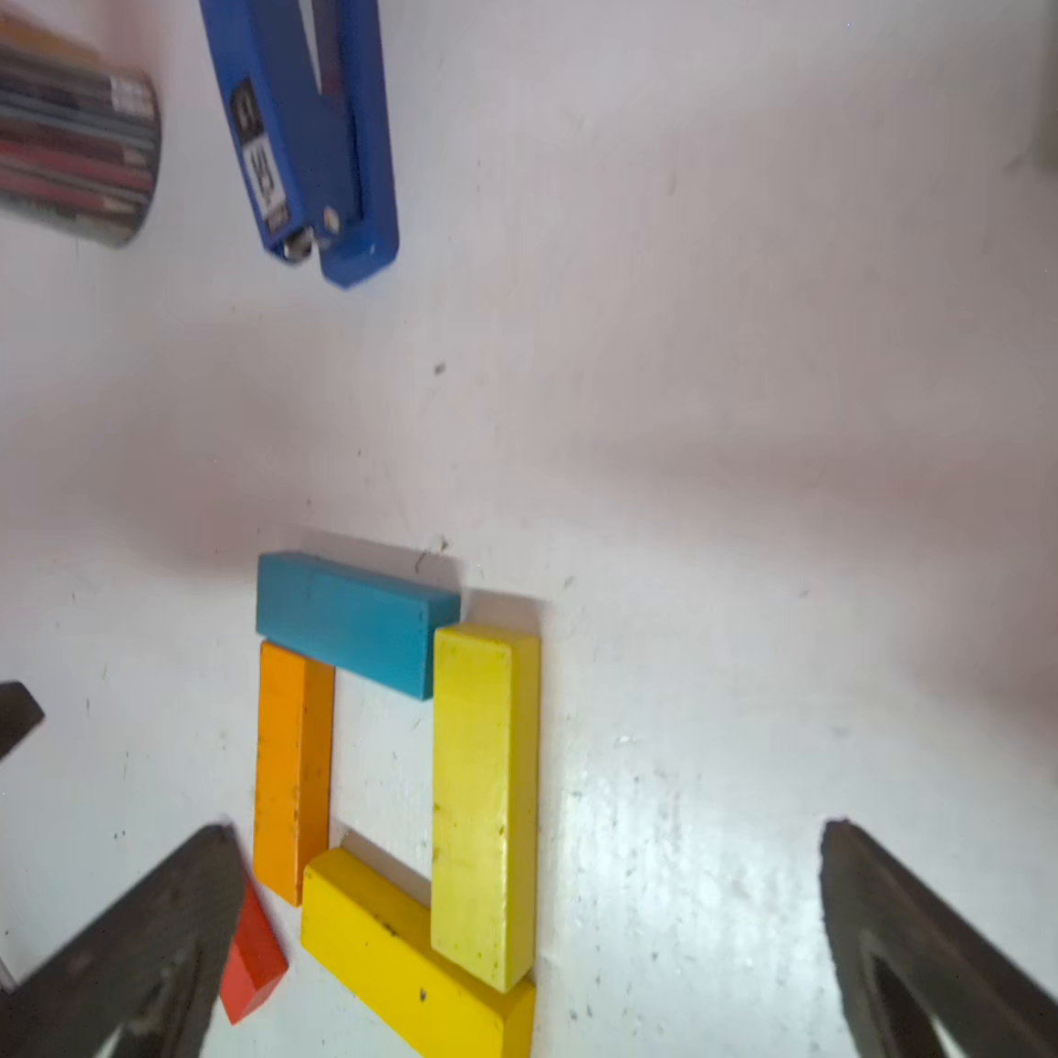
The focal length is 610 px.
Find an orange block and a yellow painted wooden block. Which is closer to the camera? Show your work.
Orange block: at (293, 774), depth ≈ 22.7 cm
Yellow painted wooden block: at (487, 660), depth ≈ 17.1 cm
Depths: 17.1 < 22.7
Answer: yellow painted wooden block
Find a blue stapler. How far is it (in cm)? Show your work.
Location: (311, 135)
Endpoints: (230, 128), (387, 114)
Apparent size = √((387 - 230)² + (128 - 114)²) = 158 px
Real size ≈ 5.0 cm
Distance from the camera = focal length × real size / apparent size = 610 × 5.0 / 158 = 19.3 cm
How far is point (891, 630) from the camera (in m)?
0.129
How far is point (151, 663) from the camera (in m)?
0.323
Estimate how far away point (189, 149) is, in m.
0.296
